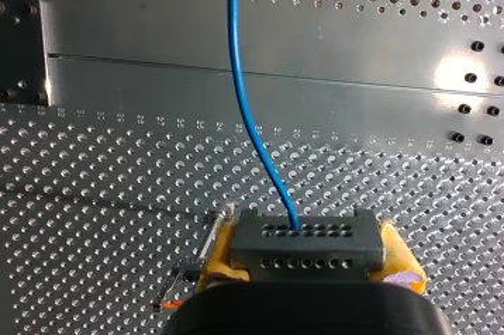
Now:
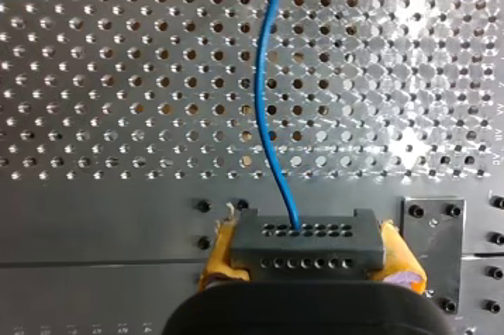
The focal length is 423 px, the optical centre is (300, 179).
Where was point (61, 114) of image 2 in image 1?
out of view
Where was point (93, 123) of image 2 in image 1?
out of view
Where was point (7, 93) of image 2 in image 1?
out of view
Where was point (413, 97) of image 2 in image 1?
out of view
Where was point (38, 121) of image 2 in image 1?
out of view
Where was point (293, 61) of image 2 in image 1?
out of view
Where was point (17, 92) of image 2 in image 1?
out of view
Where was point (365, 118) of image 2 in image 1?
out of view
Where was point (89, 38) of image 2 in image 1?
out of view
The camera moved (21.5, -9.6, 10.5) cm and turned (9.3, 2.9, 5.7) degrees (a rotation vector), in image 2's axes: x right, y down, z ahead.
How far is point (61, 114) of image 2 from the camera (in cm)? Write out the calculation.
Same point in image 1: out of view, so can't triangulate
Depth by eye ≈ 31.5 cm
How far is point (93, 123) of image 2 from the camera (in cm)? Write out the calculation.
Same point in image 1: out of view, so can't triangulate
Depth by eye ≈ 31.9 cm
